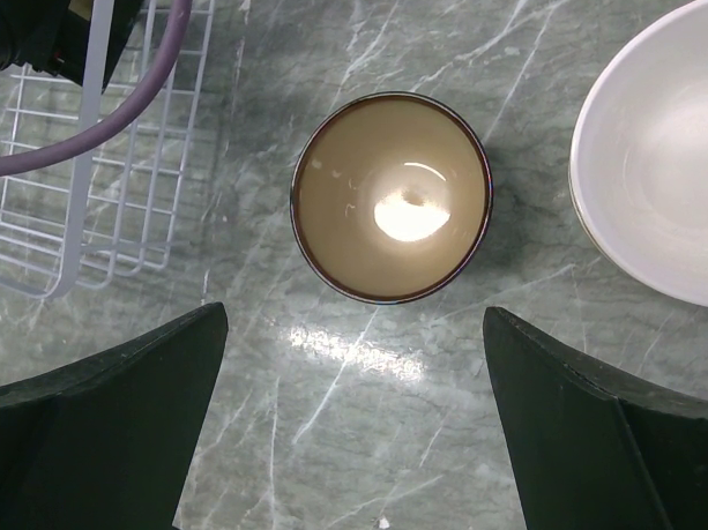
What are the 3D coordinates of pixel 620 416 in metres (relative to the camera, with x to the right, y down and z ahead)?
(0.040, 0.023, 0.066)

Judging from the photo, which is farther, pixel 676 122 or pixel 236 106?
pixel 236 106

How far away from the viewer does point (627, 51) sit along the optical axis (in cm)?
16.8

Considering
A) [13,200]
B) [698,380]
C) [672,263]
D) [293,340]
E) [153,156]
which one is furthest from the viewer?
[13,200]

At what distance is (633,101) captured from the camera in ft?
0.61

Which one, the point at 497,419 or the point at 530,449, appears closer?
the point at 530,449

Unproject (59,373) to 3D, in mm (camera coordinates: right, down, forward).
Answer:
(-59, 22, 92)

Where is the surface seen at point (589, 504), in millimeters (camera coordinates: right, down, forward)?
(41, 41, 77)

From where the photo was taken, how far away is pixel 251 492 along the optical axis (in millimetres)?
344

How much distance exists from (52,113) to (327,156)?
0.32 m

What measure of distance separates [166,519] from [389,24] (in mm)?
299

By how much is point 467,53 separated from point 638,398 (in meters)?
0.26

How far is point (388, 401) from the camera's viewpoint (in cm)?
30.1

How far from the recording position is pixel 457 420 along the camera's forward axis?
284 millimetres

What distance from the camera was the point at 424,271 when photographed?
253 mm

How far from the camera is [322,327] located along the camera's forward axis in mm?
319

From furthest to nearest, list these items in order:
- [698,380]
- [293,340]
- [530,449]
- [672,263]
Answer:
[293,340], [698,380], [672,263], [530,449]

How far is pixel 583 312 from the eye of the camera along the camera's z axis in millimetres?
256

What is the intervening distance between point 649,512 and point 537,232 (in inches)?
8.65

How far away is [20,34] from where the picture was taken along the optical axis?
24.7 cm

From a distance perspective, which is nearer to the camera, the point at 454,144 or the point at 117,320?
the point at 454,144

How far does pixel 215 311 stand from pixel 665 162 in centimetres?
21.0

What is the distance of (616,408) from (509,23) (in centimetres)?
26.9
